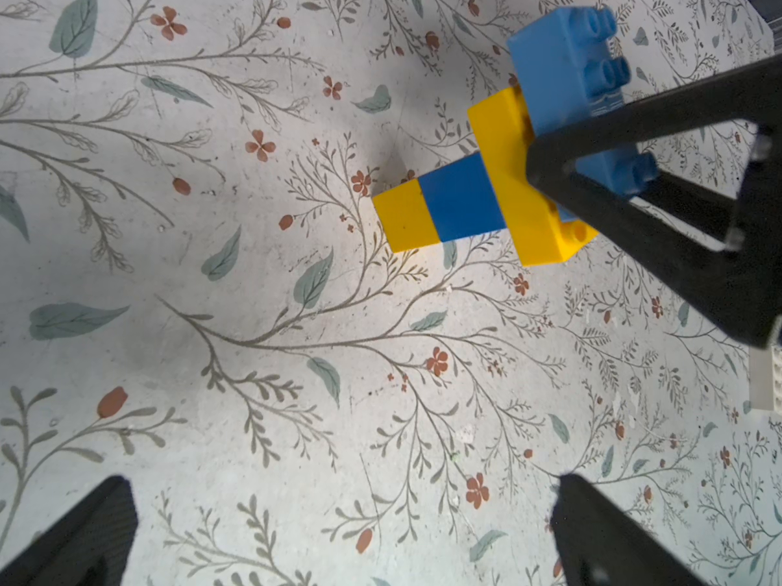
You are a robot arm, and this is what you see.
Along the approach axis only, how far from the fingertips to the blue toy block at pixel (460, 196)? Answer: 11.2 centimetres
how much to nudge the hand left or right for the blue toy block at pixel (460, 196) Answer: 5.1 centimetres to the right
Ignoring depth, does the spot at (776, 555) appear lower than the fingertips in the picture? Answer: yes
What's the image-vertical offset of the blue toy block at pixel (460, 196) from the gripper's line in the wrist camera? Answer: 2.3 centimetres up
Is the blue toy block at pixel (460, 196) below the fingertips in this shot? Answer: no
